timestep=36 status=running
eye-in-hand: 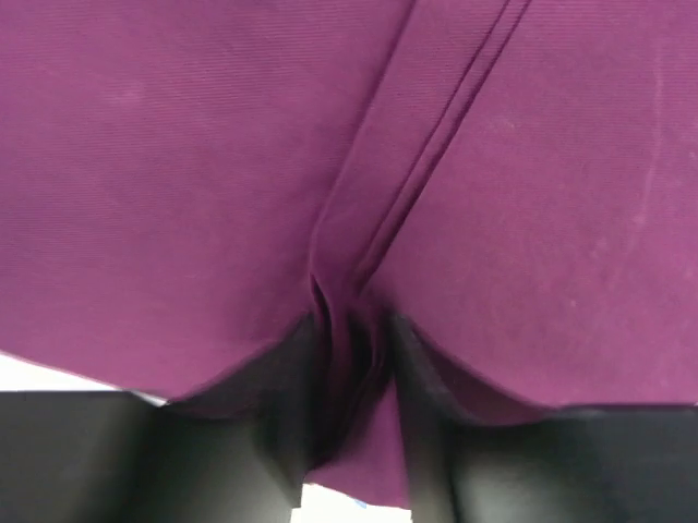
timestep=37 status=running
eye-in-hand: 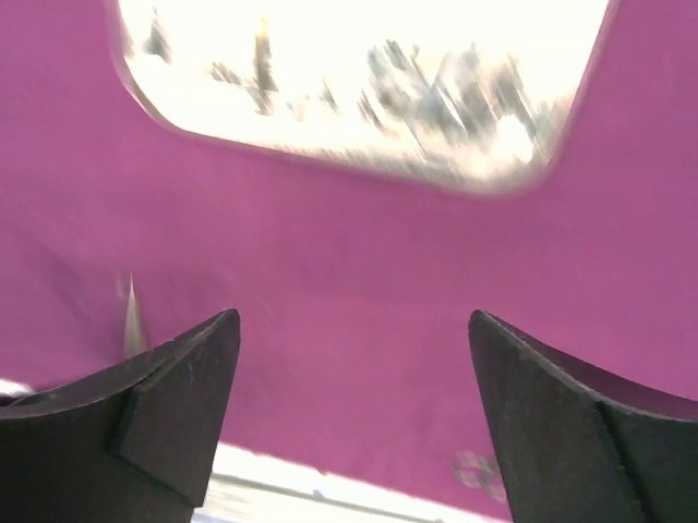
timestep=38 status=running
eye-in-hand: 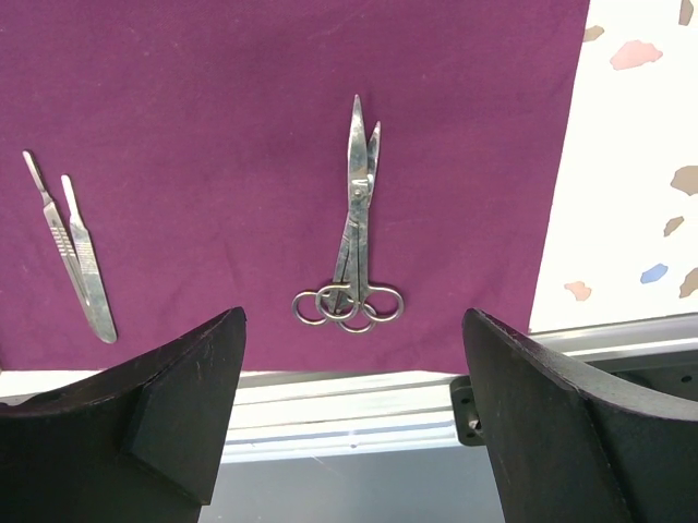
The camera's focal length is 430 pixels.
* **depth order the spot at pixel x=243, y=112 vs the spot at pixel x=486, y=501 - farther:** spot at pixel x=486, y=501
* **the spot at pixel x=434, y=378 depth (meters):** 0.307
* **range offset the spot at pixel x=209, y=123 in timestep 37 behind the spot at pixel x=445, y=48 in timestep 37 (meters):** 0.045
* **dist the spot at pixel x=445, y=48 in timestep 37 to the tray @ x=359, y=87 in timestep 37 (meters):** 0.048
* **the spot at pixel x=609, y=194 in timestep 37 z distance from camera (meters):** 0.230
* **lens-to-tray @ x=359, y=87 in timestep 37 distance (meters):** 0.232
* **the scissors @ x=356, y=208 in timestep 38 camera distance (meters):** 0.227
